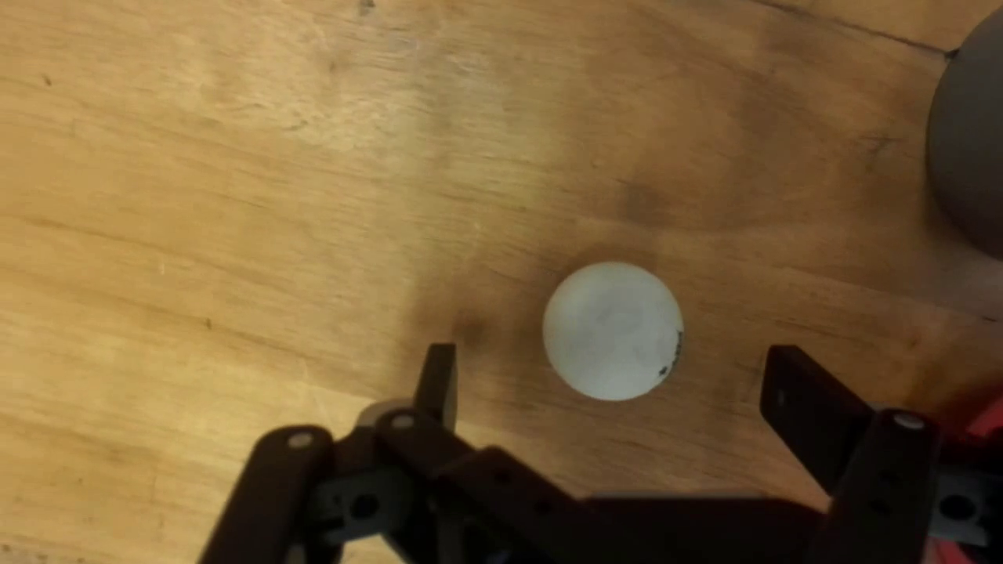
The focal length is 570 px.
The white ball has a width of 4cm.
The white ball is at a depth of 16cm.
